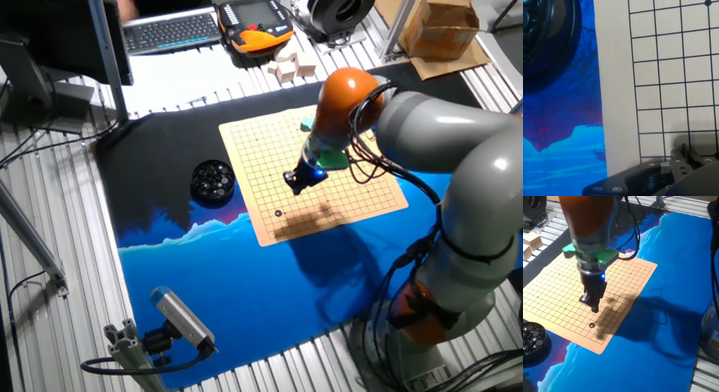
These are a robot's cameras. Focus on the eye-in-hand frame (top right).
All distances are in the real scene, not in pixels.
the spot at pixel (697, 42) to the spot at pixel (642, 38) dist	2.0 inches
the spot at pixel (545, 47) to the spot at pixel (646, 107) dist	4.0 inches
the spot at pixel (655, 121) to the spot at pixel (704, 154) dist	2.1 inches
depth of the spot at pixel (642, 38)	9.0 inches
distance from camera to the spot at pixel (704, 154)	8.6 inches
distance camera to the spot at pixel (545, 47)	8.2 inches
